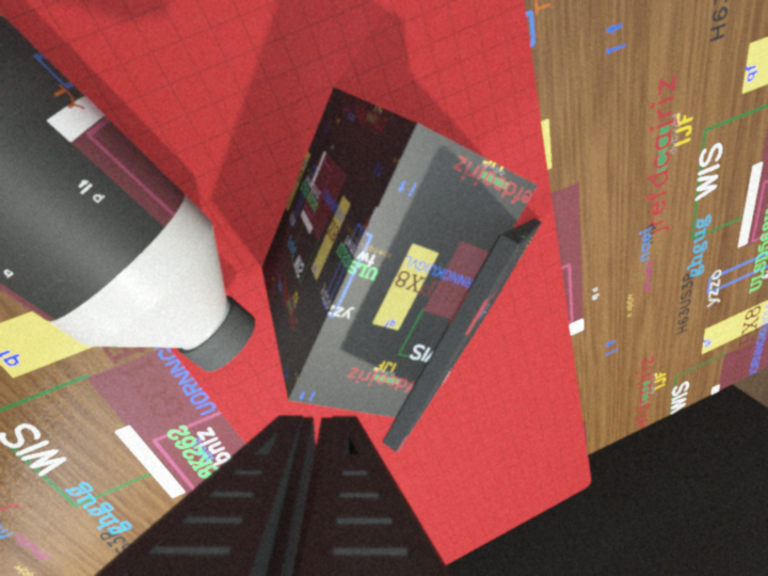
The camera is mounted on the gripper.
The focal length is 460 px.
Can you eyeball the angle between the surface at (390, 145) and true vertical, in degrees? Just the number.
0

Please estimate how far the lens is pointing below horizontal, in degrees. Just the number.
57

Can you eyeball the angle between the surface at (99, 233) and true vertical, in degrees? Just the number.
63

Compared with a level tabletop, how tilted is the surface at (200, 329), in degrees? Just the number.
36

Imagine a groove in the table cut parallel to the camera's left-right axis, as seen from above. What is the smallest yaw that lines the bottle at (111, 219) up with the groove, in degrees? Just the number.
56

